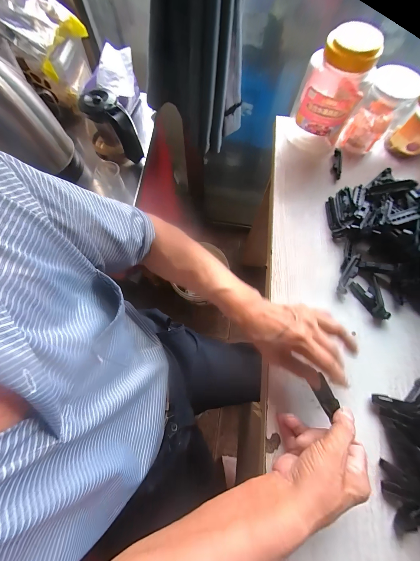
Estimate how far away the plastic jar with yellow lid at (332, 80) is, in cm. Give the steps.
Edges: (362, 22), (310, 133)
Physical size ≈ 21.8 cm
Size in pixels = √((362 − 310)² + (133 − 22)²) = 123 px
Focal length ≈ 210 px
Depth = focal length × physical size ÷ size in pixels = 210 × 21.8 ÷ 123 = 37.2 cm
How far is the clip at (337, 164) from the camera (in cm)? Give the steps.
Edges: (338, 148), (335, 181)
Physical size ≈ 6.7 cm
Size in pixels = √((338 − 335)² + (181 − 148)²) = 33 px
Depth = focal length × physical size ÷ size in pixels = 210 × 6.7 ÷ 33 = 42.6 cm
